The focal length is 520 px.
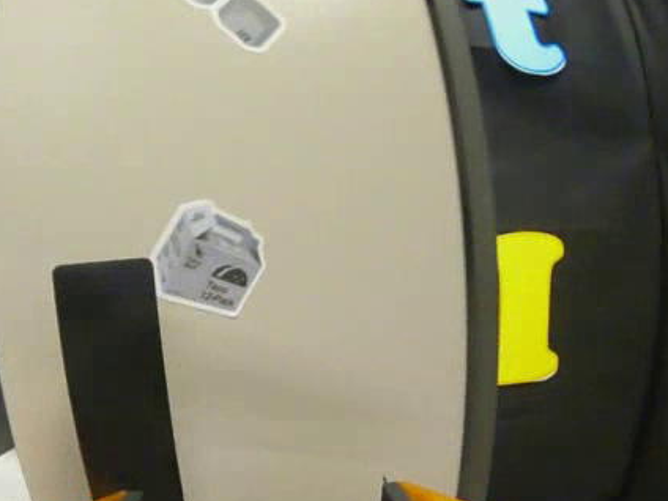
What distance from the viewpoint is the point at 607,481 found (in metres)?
0.936

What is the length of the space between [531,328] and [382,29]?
79.5cm

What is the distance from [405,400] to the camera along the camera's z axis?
0.293m

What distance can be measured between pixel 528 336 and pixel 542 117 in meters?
0.483

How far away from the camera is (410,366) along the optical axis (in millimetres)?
293

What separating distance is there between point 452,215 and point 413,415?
0.138m

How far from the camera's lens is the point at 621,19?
936mm

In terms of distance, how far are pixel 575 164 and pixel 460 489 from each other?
0.831 metres

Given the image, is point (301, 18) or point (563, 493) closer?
point (301, 18)

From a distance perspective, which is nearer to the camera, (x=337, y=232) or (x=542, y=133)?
(x=337, y=232)

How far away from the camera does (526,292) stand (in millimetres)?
921

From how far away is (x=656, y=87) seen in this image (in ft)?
2.951

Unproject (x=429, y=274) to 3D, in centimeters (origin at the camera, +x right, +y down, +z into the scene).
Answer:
(5.6, 1.6, 29.3)

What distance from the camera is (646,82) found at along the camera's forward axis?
926 millimetres

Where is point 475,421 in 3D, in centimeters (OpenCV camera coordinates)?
(9.3, 12.0, 29.6)

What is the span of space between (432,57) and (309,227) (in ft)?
0.476

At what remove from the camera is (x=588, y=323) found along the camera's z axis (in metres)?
0.925

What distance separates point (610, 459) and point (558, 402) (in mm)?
247

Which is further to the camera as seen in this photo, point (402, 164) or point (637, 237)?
point (637, 237)

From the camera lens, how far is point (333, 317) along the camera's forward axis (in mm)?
285

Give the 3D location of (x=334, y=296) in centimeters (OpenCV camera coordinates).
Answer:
(0.1, 3.0, 28.5)
